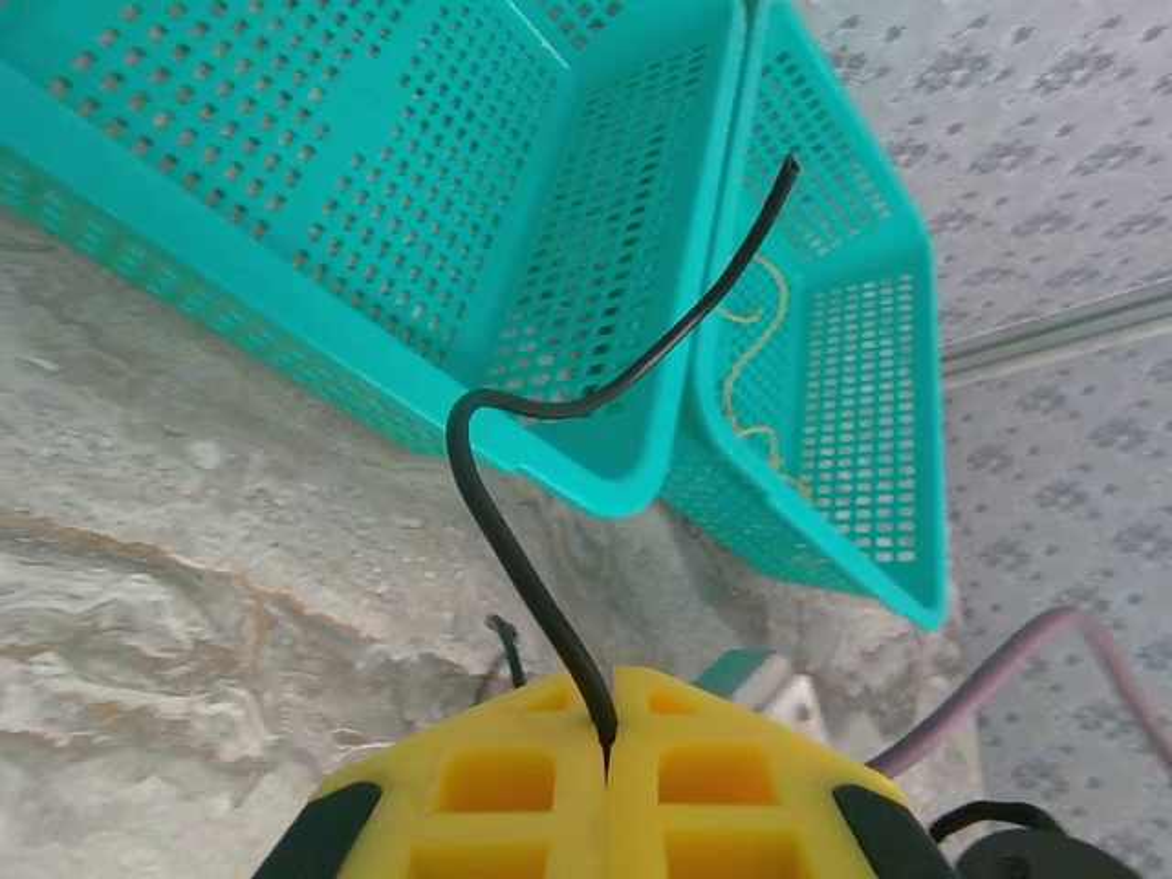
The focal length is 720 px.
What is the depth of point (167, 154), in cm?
25.7
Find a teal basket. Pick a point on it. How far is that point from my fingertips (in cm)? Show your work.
Where the fingertips would meet: pixel (605, 711), depth ≈ 9.3 cm
Teal basket: pixel (422, 200), depth ≈ 33.7 cm
Ahead = object depth − fingertip depth = 33.7 − 9.3 = 24.4 cm
Right of the fingertips ≈ -8.3 cm
Down from the fingertips ≈ -14.8 cm
Total distance = √(ahead² + right² + down²) = √(24.4² + (-8.3)² + (-14.8)²) = 29.7 cm
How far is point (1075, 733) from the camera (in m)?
0.716
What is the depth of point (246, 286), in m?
0.163
